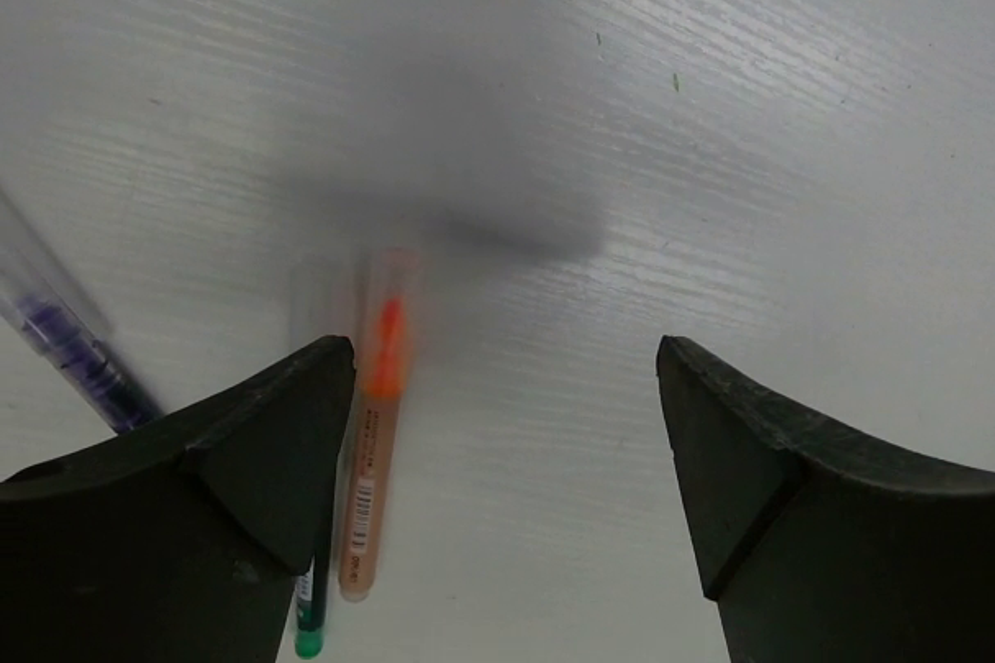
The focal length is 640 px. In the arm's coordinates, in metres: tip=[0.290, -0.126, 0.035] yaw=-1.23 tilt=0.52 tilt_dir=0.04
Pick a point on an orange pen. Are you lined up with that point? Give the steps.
Orange pen: pixel (395, 269)
Spot straight below the gripper: (491, 303)
Gap right in the image ≈ -0.024 m
Gap up in the image ≈ 0.012 m
Image right, in the arm's axes = (cos(yaw), sin(yaw)) = (cos(-1.23), sin(-1.23)) = (0.334, -0.942)
Image up, in the arm's axes = (-sin(yaw), cos(yaw)) = (0.942, 0.334)
Move = gap right × image right + gap up × image up = -0.024 × (0.334, -0.942) + 0.012 × (0.942, 0.334) = (0.003, 0.027) m
Target = tip + move = (0.290, -0.126) + (0.003, 0.027) = (0.293, -0.099) m
Distance to move = √(0.003² + 0.027²) = 0.027 m
Lined up (within 0.02 m)? 0.027 ≥ 0.02, so no
